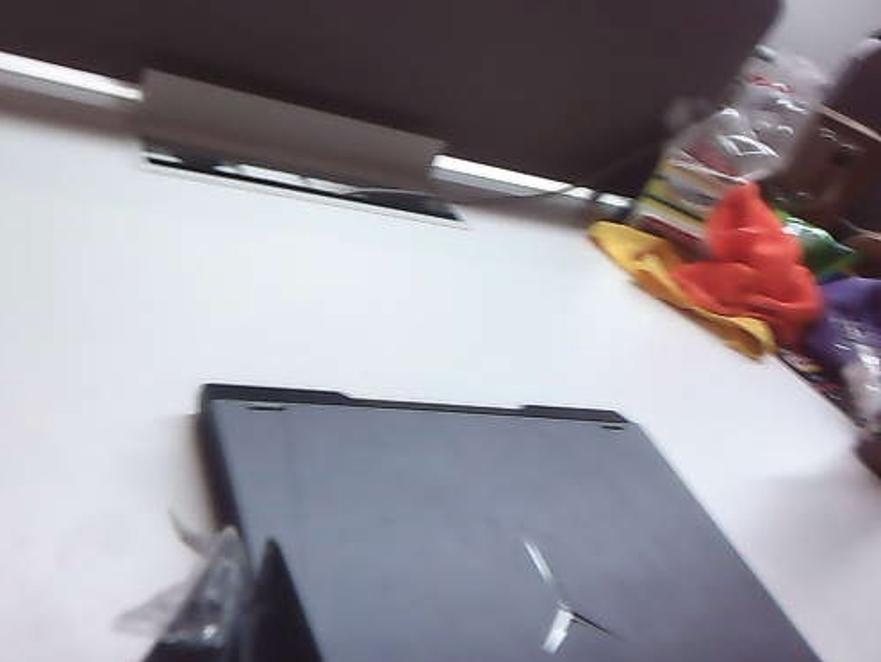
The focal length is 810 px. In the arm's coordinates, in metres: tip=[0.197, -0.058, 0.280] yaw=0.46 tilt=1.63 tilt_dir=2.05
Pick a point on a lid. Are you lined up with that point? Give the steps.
Lid: at (453, 529)
Going straight down, the gripper lands: below the image
Offset right in the image ≈ 0.168 m
Offset up in the image ≈ 0.289 m
Image right, in the arm's axes = (cos(yaw), sin(yaw)) = (cos(0.46), sin(0.46)) = (0.896, 0.444)
Image up, in the arm's axes = (-sin(yaw), cos(yaw)) = (-0.444, 0.896)
Move = offset right · image right + offset up · image up = 0.168 · (0.896, 0.444) + 0.289 · (-0.444, 0.896) = (0.022, 0.334) m
Goal = tip + move = (0.197, -0.058) + (0.022, 0.334) = (0.219, 0.276) m
Distance to move = √(0.022² + 0.334²) = 0.335 m
Lined up (within 0.02 m)? 0.335 ≥ 0.02, so no
